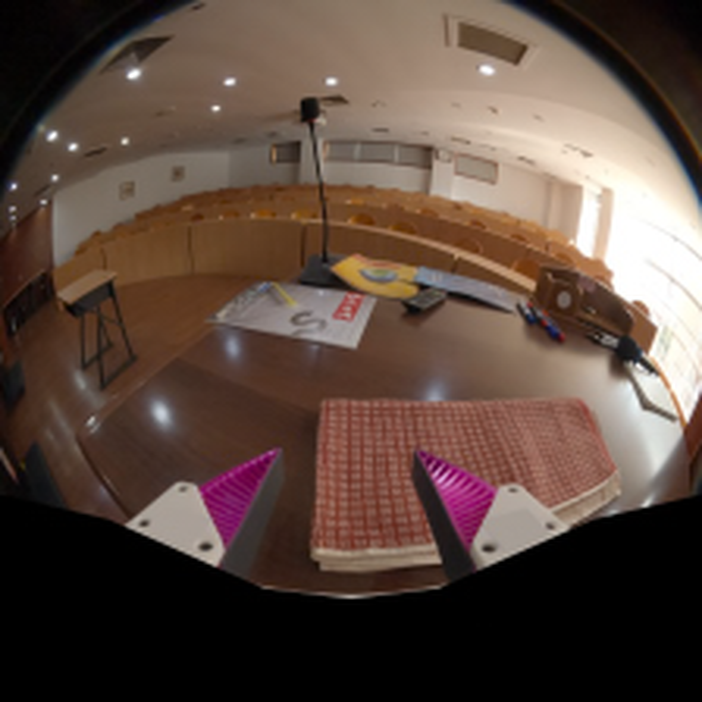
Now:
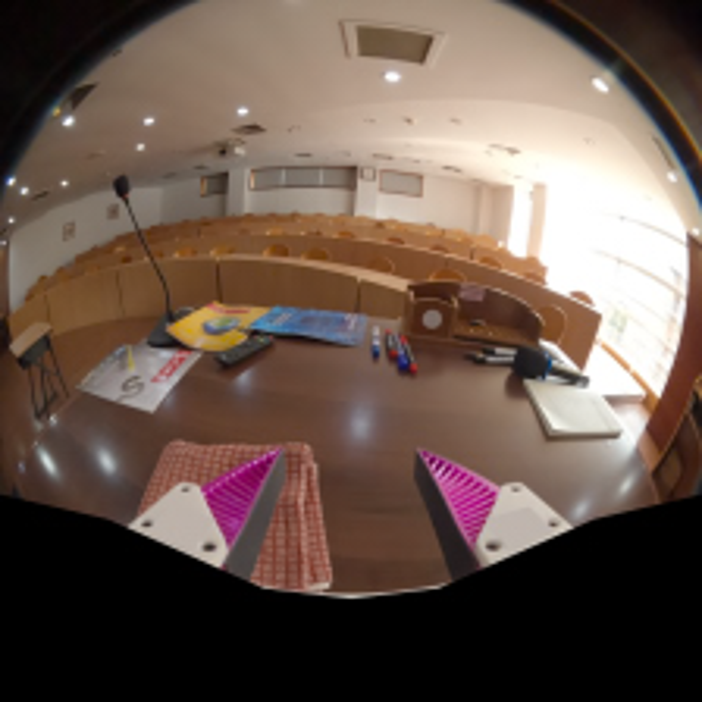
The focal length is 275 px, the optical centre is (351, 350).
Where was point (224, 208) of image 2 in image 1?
[295, 176]
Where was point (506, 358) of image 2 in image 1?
[612, 343]
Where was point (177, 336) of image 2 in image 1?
[343, 278]
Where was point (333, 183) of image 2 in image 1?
[409, 161]
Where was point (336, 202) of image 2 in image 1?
[412, 179]
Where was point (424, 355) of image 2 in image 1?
[562, 329]
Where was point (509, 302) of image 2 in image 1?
[609, 297]
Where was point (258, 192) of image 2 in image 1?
[332, 163]
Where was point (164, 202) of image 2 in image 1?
[232, 167]
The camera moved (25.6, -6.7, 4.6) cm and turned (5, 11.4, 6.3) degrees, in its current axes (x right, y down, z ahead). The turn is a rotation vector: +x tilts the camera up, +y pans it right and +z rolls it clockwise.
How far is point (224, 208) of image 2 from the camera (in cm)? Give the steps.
Same point in image 1: (295, 176)
Lens distortion: too large to triangulate
Depth by eye ≈ 654.5 cm
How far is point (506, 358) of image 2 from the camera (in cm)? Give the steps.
Same point in image 1: (612, 343)
Lens distortion: too large to triangulate
Depth by eye ≈ 60.8 cm
